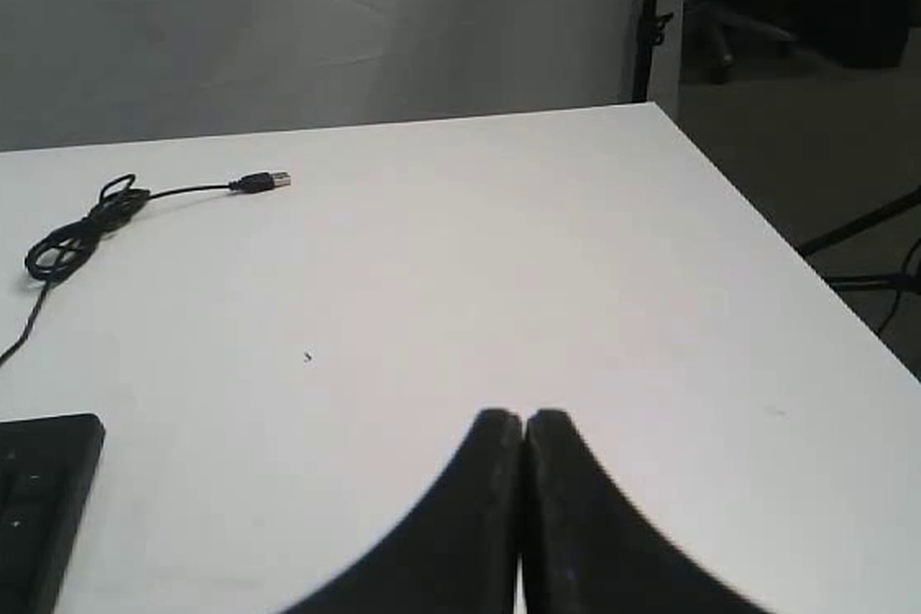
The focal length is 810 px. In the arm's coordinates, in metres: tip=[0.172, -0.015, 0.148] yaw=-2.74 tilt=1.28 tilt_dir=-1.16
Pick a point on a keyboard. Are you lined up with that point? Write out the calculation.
Keyboard: pixel (45, 457)
Going straight down, the gripper lands: below the image
Error right in the image ≈ -0.181 m
Error up in the image ≈ 0.136 m
Image right, in the arm's axes = (cos(yaw), sin(yaw)) = (cos(-2.74), sin(-2.74)) = (-0.920, -0.391)
Image up, in the arm's axes = (-sin(yaw), cos(yaw)) = (0.391, -0.920)
Move = error right · image right + error up · image up = -0.181 · (-0.920, -0.391) + 0.136 · (0.391, -0.920) = (0.220, -0.054) m
New position = tip + move = (0.172, -0.015) + (0.220, -0.054) = (0.392, -0.069) m
Distance to move = √(0.220² + (-0.054)²) = 0.227 m
Lined up (within 0.02 m)? 0.227 ≥ 0.02, so no
